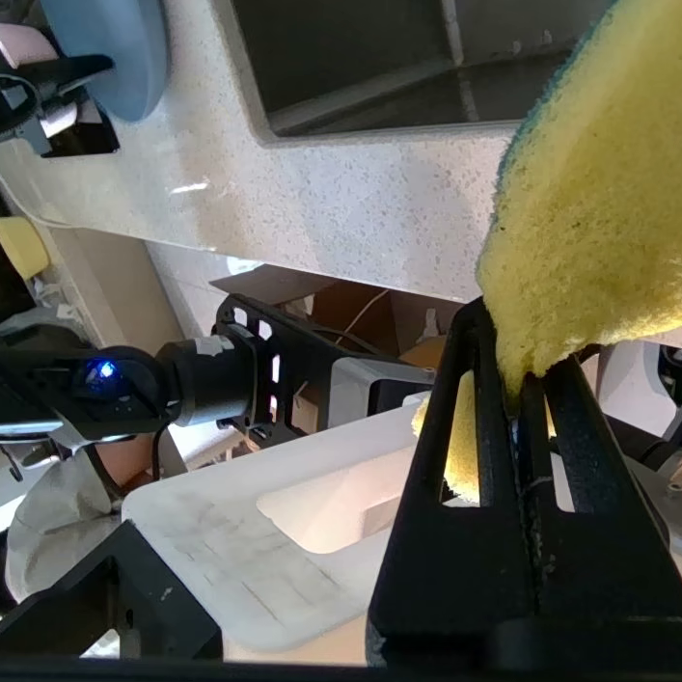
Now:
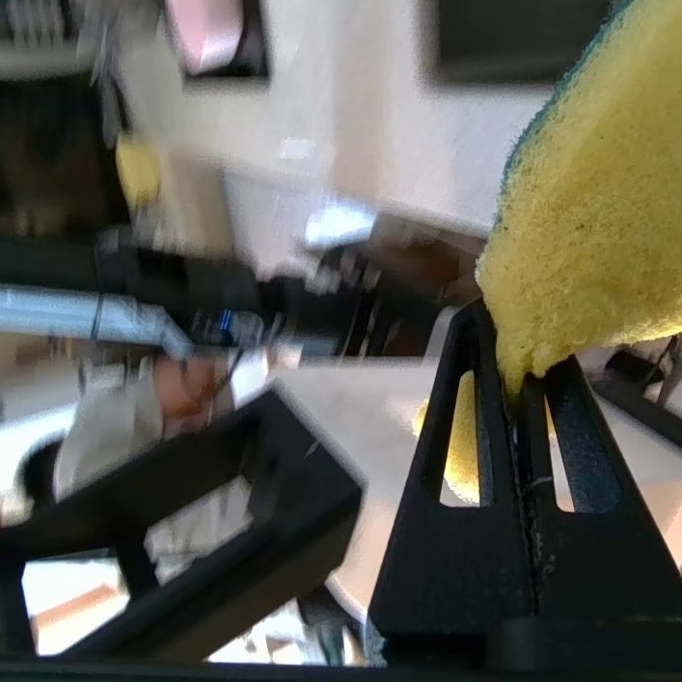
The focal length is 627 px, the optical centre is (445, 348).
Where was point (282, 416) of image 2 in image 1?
[137, 558]
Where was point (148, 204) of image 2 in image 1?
[43, 277]
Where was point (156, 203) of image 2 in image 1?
[52, 275]
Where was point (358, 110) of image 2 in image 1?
[205, 170]
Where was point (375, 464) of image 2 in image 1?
[235, 598]
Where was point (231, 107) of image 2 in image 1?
[90, 176]
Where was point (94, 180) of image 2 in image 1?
out of view
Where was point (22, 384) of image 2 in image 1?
out of view
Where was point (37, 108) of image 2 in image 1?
out of view
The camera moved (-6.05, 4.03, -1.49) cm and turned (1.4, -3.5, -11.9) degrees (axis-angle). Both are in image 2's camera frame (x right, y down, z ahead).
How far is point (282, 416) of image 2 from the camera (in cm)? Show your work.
Match in image 1: (137, 558)
Lens distortion: small
With the camera's turn undone = (137, 558) rotated by (-1.4, 3.5, 11.9) degrees = (144, 506)
Disparity in x = 144 - 282 = -138 px
Pixels from centre = 144 - 445 = -301 px
Depth = (focal length × move right - pixels from centre × move ahead) / disparity = (627 × (-6.05) - (-301) × (-1.49)) / (-138) = (-3793.35 - 448.49) / (-138) = -4241.84 / (-138) = 30.7 cm
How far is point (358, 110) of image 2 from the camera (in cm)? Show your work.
Match in image 1: (205, 170)
Lens distortion: small
With the camera's turn undone = (205, 170) rotated by (-1.4, 3.5, 11.9) degrees = (288, 149)
Disparity in x = 288 - 358 = -70 px
Pixels from centre = 288 - 445 = -157 px
Depth = (focal length × move right - pixels from centre × move ahead) / disparity = (627 × (-6.05) - (-157) × (-1.49)) / (-70) = (-3793.35 - 233.93) / (-70) = -4027.28 / (-70) = 57.5 cm
